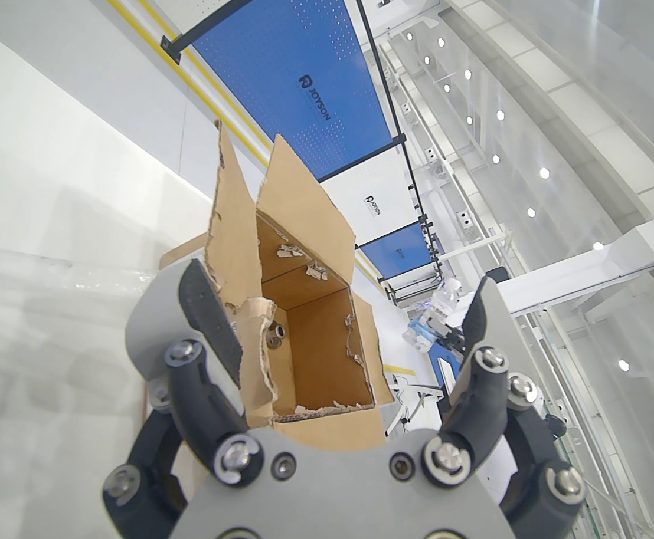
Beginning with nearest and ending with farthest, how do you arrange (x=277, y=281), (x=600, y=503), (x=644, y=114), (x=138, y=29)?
(x=277, y=281)
(x=138, y=29)
(x=644, y=114)
(x=600, y=503)

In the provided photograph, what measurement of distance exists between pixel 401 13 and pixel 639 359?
1132.2 centimetres

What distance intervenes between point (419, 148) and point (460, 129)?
1.466 metres

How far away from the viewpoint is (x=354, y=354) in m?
0.528

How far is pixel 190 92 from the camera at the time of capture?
70.34 inches

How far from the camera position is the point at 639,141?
209.33 inches

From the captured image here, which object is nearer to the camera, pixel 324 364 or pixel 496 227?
pixel 324 364

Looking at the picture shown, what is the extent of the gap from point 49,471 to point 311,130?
252.9 centimetres

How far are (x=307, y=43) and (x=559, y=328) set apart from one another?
8.672m

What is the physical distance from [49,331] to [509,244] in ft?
29.281

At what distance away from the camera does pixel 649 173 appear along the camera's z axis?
5206 millimetres

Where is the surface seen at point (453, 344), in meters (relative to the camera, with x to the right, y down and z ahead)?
(0.268, 0.160, 0.582)

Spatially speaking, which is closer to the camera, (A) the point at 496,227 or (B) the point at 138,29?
(B) the point at 138,29

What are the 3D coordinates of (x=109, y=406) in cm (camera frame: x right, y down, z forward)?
(-21.6, 13.6, 28.0)

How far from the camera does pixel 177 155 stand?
1.489 metres

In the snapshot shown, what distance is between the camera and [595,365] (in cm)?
658.2

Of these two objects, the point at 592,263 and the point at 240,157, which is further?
the point at 592,263

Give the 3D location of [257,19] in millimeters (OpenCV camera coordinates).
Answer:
(-429, -1525, 1662)

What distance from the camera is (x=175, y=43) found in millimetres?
1726

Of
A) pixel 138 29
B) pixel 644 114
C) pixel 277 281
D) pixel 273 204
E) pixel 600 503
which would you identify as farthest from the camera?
pixel 600 503

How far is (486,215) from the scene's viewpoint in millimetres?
7944

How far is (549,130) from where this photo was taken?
683.3 centimetres

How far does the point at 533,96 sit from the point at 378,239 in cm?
692.8
